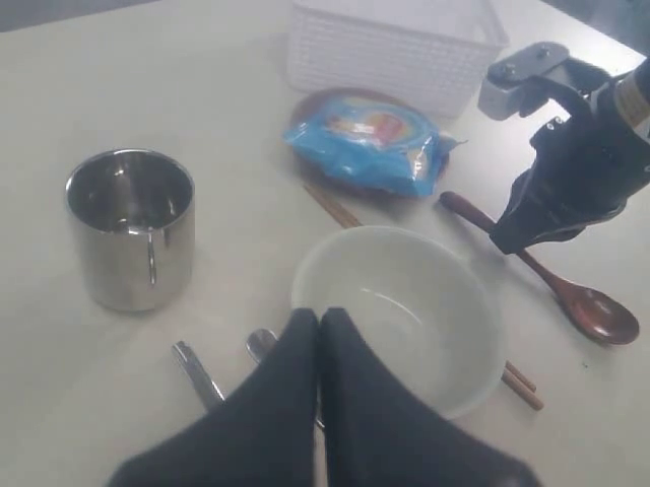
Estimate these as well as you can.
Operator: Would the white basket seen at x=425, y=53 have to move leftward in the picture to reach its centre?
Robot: Yes
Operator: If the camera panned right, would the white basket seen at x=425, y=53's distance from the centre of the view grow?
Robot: No
